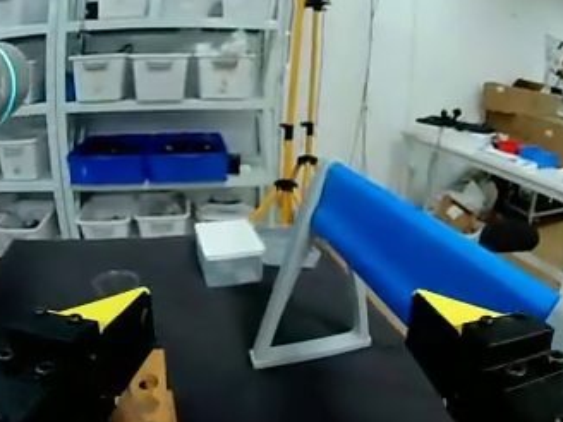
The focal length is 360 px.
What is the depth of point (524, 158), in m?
1.67
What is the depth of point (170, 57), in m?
1.58
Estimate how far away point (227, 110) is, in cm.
234.9
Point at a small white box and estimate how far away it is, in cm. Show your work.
Position in the image: (229, 246)
Edges: (199, 256), (262, 250)
Size in the image = √((262 - 199)² + (256 - 250)²) = 63 px
True size ≈ 10.5 cm
Distance from the camera = focal length × true size / size in the image = 360 × 10.5 / 63 = 60.0 cm
